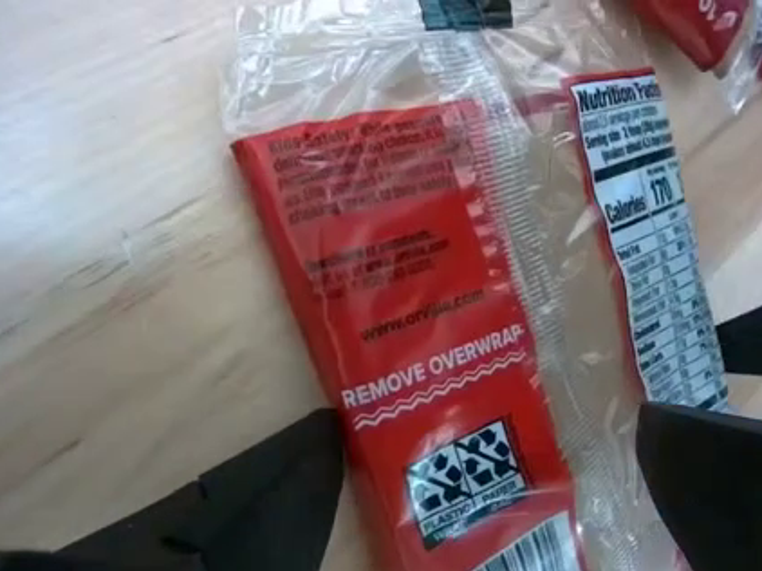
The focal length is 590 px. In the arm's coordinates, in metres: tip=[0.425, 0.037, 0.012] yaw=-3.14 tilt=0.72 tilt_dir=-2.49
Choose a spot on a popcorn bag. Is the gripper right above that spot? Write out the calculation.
Popcorn bag: pixel (468, 344)
Spot straight below the gripper: (483, 433)
Error right in the image ≈ -0.005 m
Error up in the image ≈ 0.016 m
Image right, in the arm's axes = (cos(yaw), sin(yaw)) = (cos(-3.14), sin(-3.14)) = (-1.000, -0.002)
Image up, in the arm's axes = (-sin(yaw), cos(yaw)) = (0.002, -1.000)
Move = error right × image right + error up × image up = -0.005 × (-1.000, -0.002) + 0.016 × (0.002, -1.000) = (0.005, -0.016) m
Goal = tip + move = (0.425, 0.037) + (0.005, -0.016) = (0.430, 0.021) m
Length of the move = √(0.005² + (-0.016)²) = 0.017 m
Lined up (within 0.02 m)? 0.017 < 0.02, so yes
